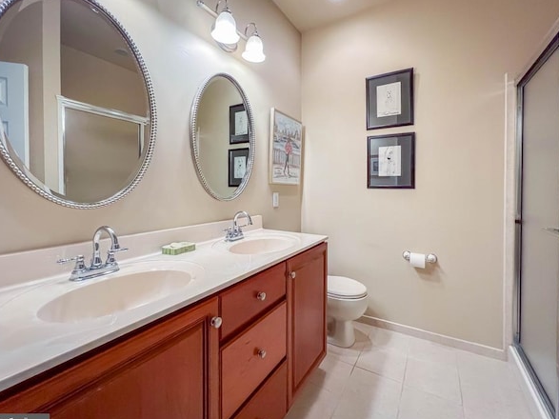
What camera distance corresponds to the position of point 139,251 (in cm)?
113

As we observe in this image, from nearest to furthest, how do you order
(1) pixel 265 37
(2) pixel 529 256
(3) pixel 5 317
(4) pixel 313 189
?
(3) pixel 5 317
(2) pixel 529 256
(1) pixel 265 37
(4) pixel 313 189

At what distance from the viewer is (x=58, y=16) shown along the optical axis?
921 mm

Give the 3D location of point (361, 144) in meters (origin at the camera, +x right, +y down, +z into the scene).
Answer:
(0.68, -0.54, 2.13)

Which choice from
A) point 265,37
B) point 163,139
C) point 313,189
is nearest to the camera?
point 163,139

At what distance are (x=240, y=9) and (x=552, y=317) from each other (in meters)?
2.44

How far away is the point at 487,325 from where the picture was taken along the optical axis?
1.77 meters

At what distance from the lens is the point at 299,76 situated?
2402 millimetres

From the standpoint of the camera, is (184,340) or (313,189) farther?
(313,189)

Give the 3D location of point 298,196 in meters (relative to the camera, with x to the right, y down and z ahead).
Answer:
(0.18, -0.12, 2.42)

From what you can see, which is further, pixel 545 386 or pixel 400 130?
pixel 400 130

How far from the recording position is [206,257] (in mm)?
1123

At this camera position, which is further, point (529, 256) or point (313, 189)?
point (313, 189)

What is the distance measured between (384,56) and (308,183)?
3.86 feet

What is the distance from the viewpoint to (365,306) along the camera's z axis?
1.82 metres

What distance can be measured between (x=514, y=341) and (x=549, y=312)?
0.60 m

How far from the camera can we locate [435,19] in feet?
6.04

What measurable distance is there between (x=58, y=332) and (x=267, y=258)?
2.25 ft

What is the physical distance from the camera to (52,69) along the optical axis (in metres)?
0.91

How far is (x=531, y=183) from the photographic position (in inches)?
56.9

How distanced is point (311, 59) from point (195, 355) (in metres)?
2.48

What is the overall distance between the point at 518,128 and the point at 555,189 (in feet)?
2.10

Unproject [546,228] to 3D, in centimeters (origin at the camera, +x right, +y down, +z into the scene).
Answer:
(131, 9, 126)
